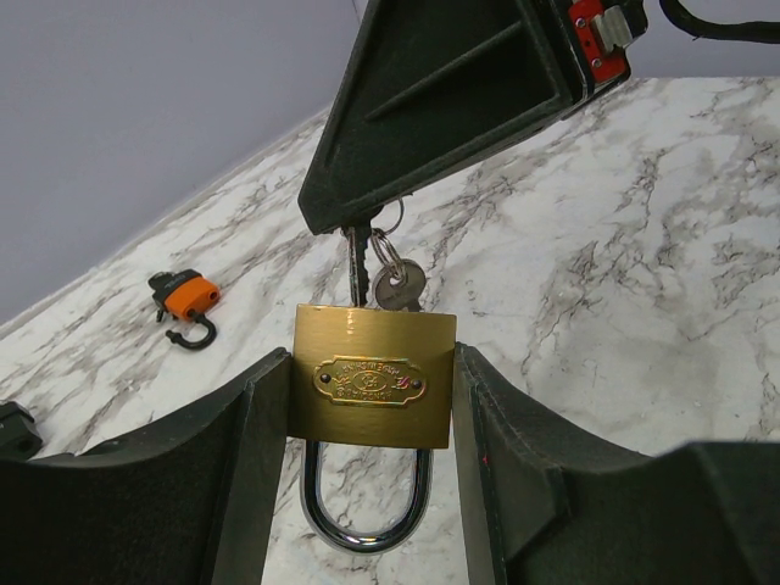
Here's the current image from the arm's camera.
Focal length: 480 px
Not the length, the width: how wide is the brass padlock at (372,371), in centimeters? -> 4.6 centimeters.
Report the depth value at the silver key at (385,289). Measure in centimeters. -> 15.6 centimeters.
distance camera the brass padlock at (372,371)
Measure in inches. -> 5.4 inches.
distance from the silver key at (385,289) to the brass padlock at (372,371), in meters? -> 0.031 meters.
